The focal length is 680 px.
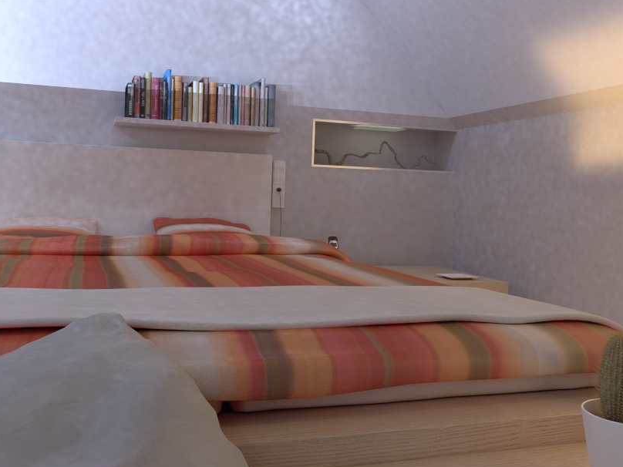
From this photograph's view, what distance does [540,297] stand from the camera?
3.75 m

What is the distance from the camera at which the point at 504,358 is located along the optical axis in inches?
52.2

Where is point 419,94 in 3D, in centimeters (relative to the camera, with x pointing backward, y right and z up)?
(-448, 71, 92)

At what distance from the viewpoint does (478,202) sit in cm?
433

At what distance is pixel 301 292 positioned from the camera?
170 centimetres

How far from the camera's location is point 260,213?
4.07 meters

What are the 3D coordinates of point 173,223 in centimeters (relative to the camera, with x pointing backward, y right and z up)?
(-381, -77, 6)

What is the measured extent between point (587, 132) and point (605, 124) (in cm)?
12

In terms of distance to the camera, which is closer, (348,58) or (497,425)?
(497,425)

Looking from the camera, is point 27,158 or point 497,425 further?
point 27,158

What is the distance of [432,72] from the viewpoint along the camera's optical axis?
4280 millimetres

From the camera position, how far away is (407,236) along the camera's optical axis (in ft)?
14.8

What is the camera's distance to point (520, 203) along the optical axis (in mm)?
3914

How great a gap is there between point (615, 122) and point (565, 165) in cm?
39

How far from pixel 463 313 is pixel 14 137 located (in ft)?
10.0

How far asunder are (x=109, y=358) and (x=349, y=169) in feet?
11.4

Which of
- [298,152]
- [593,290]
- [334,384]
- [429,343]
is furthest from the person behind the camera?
[298,152]

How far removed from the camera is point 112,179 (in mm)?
3790

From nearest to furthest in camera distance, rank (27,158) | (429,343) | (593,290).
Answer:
(429,343) < (593,290) < (27,158)

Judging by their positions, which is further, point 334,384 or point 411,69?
point 411,69

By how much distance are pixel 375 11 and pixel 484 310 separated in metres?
3.17

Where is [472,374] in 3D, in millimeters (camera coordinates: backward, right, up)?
(-1300, 305, -268)

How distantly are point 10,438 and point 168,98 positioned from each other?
313 cm
